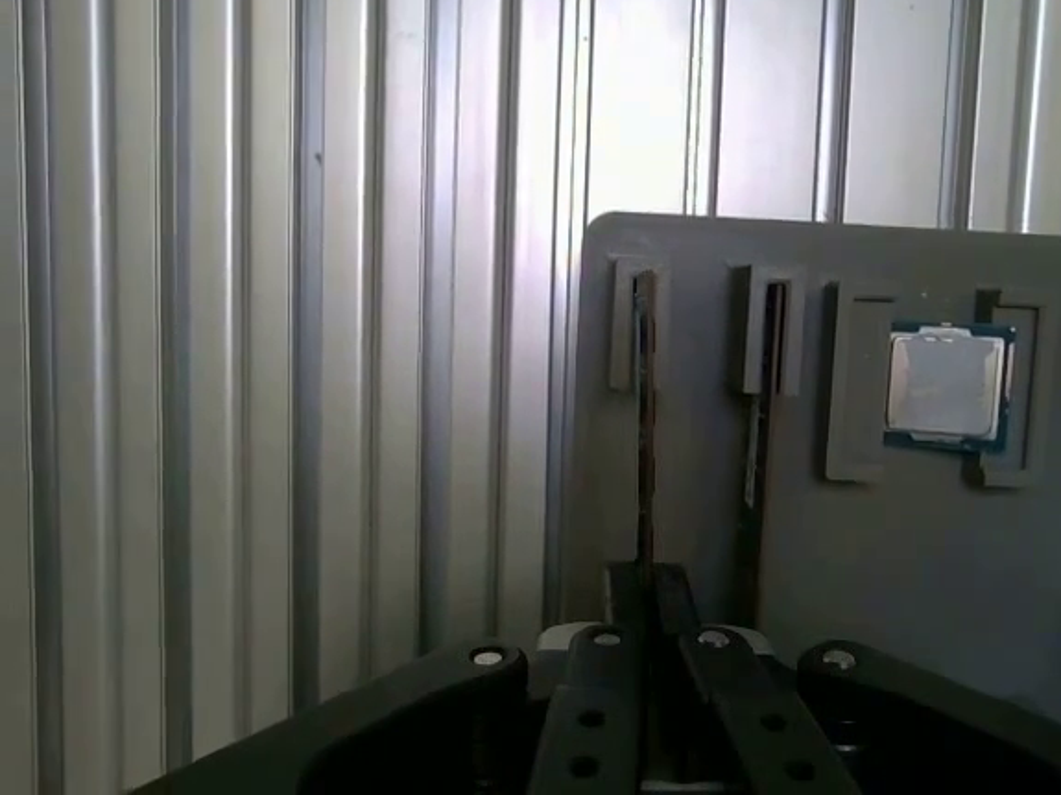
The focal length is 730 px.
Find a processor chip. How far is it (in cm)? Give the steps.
Pixel: (949, 369)
Endpoints: (946, 448), (952, 325)
Size in the image = sqrt((952 - 946)^2 + (448 - 325)^2) = 123 px
Physical size ≈ 3.6 cm
Distance = focal length * physical size / size in the image = 730 * 3.6 / 123 = 21.4 cm
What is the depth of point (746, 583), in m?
0.219
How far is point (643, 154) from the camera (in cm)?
21.8
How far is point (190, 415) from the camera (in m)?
0.221
